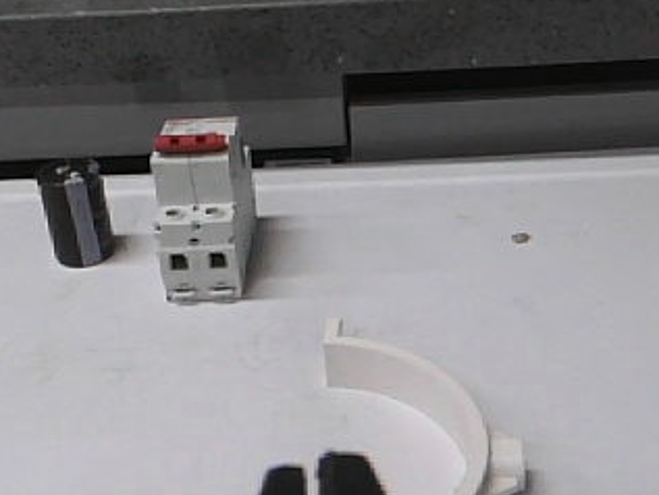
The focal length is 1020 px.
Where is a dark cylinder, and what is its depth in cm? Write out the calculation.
Pixel: (71, 181)
Edges: (65, 160), (89, 266)
Apparent size = √((89 - 65)² + (266 - 160)²) = 109 px
True size ≈ 5.2 cm
Depth = focal length × true size / apparent size = 1020 × 5.2 / 109 = 48.7 cm
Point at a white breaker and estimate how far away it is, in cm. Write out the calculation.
Pixel: (200, 159)
Edges: (201, 118), (207, 299)
Apparent size = √((207 - 201)² + (299 - 118)²) = 181 px
True size ≈ 8.3 cm
Depth = focal length × true size / apparent size = 1020 × 8.3 / 181 = 46.8 cm
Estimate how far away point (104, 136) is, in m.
0.582
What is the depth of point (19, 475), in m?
0.378
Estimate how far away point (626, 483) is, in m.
0.350
